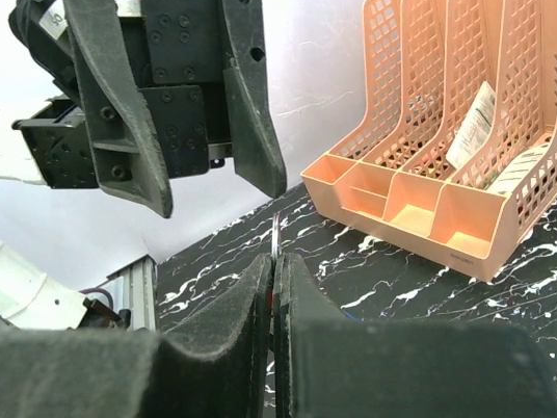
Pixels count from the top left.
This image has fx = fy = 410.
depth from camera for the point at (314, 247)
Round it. 67 cm
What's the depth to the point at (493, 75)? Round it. 64 cm
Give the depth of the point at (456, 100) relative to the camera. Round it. 62 cm
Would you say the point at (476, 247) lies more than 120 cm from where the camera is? no
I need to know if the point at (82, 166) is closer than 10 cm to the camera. no
